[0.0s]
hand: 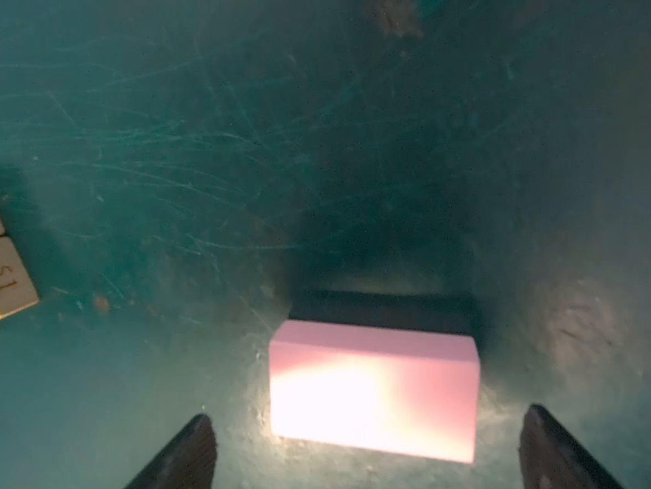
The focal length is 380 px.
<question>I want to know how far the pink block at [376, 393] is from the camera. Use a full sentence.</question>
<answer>Relative to the camera, the pink block at [376, 393] sits at a depth of 10.8 cm.</answer>
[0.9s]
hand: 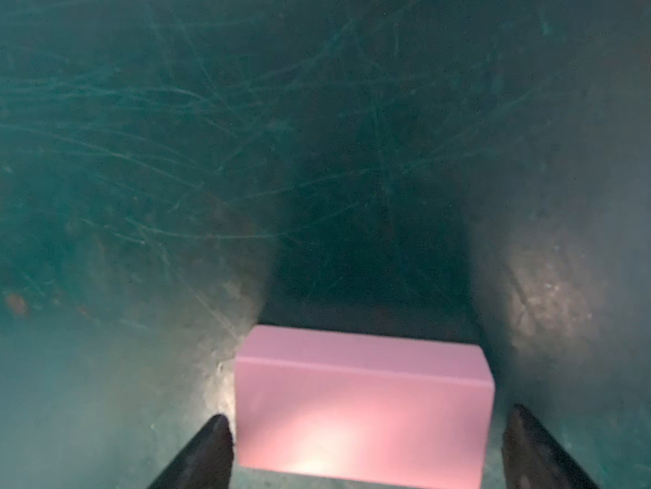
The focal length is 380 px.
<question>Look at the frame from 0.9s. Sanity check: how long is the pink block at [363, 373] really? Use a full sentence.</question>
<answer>The longest visible dimension of the pink block at [363, 373] is 5.9 cm.</answer>
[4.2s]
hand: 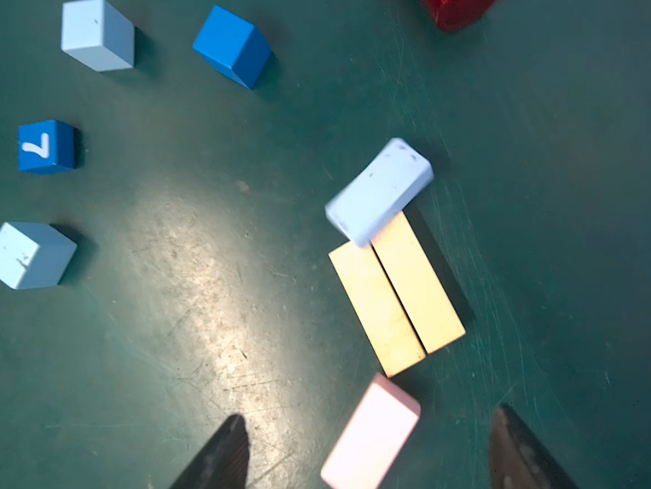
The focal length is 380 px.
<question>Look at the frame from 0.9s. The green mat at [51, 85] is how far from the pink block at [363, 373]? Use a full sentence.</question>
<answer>distance from the pink block at [363, 373] to the green mat at [51, 85] is roughly 9.9 cm</answer>
